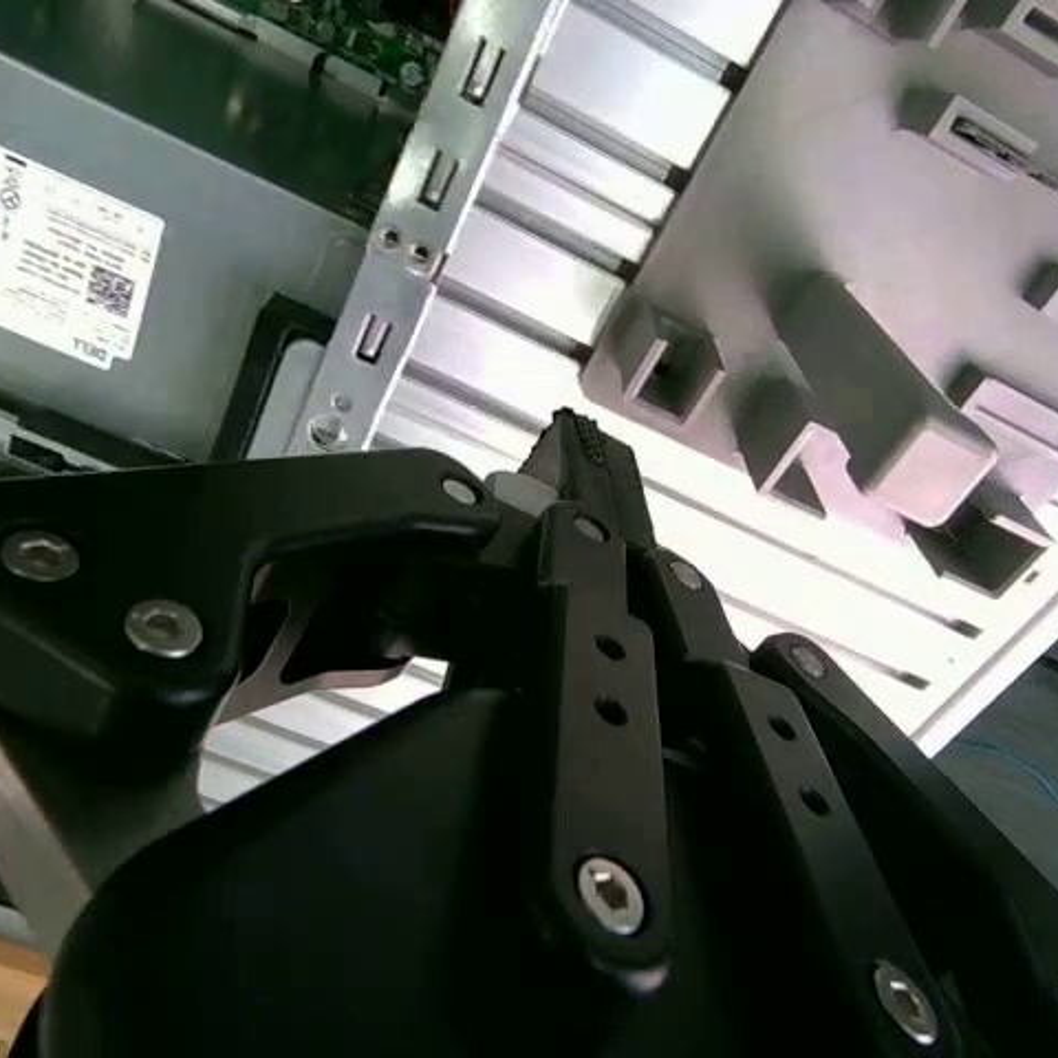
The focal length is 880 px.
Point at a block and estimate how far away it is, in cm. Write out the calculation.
Location: (920, 457)
Opposite edges: (839, 437), (914, 365)
Size in pixels = √((914 − 839)² + (437 − 365)²) = 104 px
Physical size ≈ 3.0 cm
Depth = focal length × physical size ÷ size in pixels = 880 × 3.0 ÷ 104 = 25.4 cm
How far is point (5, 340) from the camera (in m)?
0.212
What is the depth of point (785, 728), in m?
0.099
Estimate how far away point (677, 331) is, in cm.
35.2
